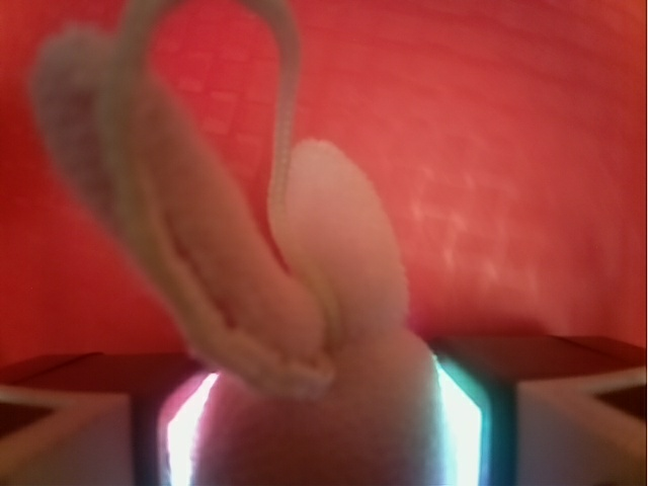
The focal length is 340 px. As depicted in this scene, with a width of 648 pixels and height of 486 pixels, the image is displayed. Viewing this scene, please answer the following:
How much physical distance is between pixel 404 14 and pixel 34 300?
143 mm

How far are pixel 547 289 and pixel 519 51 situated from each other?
7.0 cm

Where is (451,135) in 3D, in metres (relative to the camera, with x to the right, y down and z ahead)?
(0.041, -0.032, 0.093)

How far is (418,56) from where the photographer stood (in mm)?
94

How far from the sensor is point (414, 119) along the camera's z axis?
94 mm

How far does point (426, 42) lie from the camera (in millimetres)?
94

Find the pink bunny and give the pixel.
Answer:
[334,304]

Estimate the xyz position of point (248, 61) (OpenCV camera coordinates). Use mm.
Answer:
(-18, -56, 97)

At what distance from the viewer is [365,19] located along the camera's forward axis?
95 mm

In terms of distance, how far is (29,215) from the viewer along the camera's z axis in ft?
0.326

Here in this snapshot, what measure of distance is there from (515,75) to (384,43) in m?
0.040

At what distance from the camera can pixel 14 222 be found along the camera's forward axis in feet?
0.327

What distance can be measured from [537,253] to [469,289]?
0.87 inches

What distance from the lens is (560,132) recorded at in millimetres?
91

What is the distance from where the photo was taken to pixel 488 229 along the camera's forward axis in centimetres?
9.2
